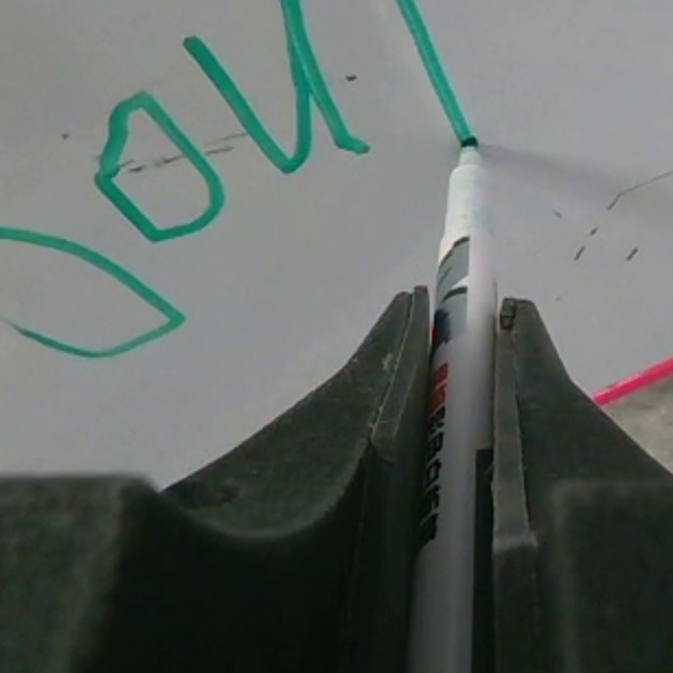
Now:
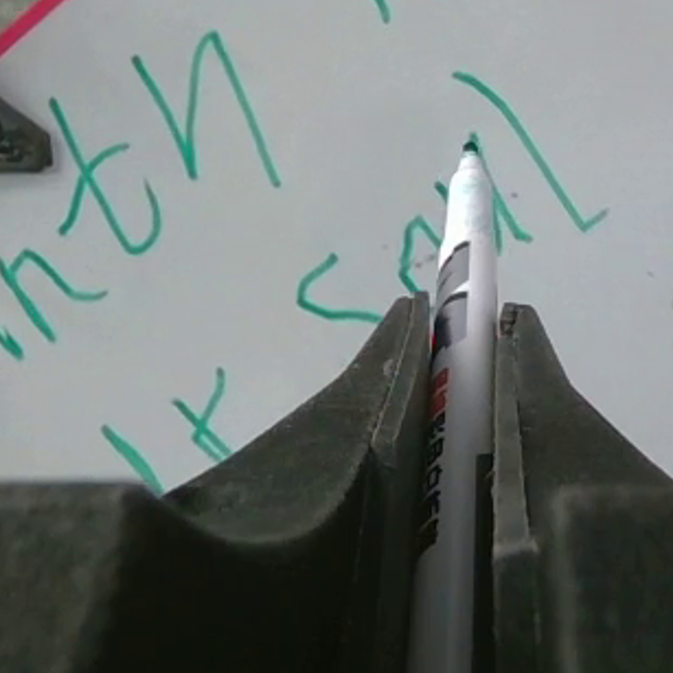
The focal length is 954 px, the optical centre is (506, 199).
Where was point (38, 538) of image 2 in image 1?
on the gripper
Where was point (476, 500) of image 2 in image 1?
on the gripper
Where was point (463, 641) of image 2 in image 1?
on the gripper
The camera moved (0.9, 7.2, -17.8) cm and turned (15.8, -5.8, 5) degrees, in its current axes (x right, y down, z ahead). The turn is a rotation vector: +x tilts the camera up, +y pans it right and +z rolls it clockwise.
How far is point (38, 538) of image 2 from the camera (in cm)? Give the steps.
Same point in image 1: it moves with the camera, so can't triangulate
Depth by eye ≈ 3.4 cm
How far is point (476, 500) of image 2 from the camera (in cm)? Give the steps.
Same point in image 1: it moves with the camera, so can't triangulate
Depth by eye ≈ 10.3 cm
